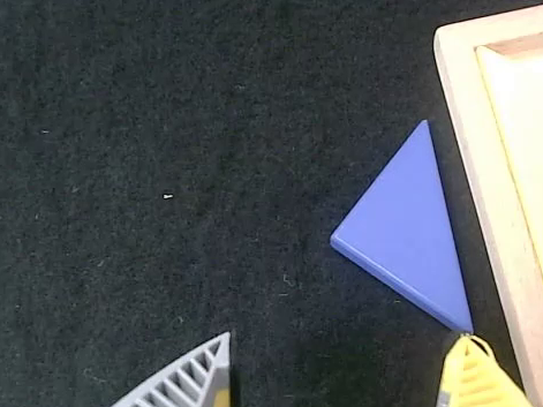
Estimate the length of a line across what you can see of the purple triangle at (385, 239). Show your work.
True size ~ 3.3 cm
Endpoints: (336, 250), (449, 225)
Size in the image = sqrt((449 - 336)**2 + (250 - 225)**2) = 116 px
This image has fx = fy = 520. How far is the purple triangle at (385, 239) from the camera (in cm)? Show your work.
Depth = focal length * true size / size in the image = 520 * 3.3 / 116 = 14.8 cm
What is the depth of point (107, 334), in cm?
16.1
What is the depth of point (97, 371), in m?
0.158
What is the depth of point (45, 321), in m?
0.165
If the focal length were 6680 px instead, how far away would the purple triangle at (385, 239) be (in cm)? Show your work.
Depth = focal length * true size / size in the image = 6680 * 3.3 / 116 = 190.0 cm
